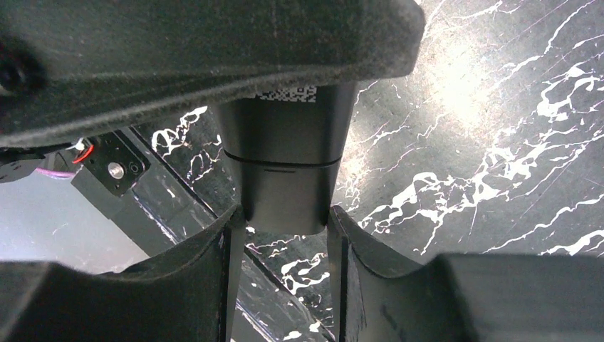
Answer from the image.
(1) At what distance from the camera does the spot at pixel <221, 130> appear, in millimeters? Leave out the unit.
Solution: 102
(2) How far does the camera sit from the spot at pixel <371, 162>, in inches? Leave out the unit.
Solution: 11.5
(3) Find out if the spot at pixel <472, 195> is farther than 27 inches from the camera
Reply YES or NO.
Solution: NO
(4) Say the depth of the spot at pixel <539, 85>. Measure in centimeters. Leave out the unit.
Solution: 23.9
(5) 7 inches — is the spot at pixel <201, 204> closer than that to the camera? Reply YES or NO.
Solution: NO
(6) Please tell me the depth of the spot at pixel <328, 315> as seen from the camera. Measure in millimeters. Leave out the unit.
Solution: 377
